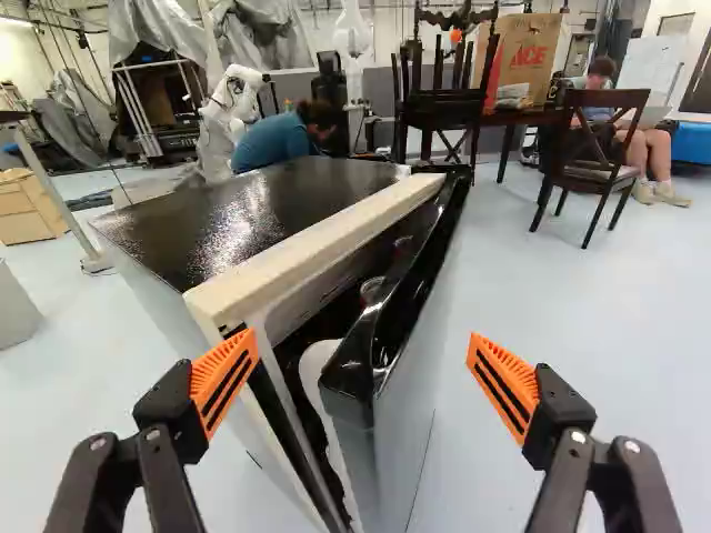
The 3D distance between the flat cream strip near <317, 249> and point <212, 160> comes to 3.31 m.
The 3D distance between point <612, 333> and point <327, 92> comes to 2.46 m.
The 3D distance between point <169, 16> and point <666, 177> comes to 5.97 m.
